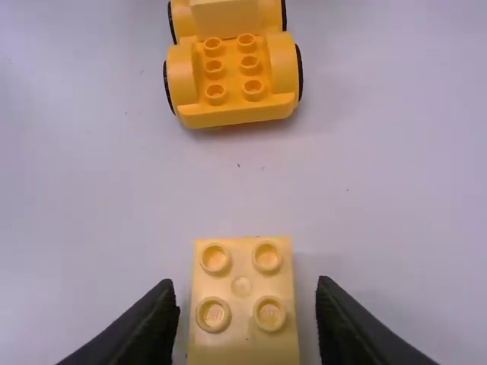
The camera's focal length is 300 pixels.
**Question:** Find: distance between gripper tips and the yellow block at 242,315. In millimetres, please.
**Answer:** About 9 mm

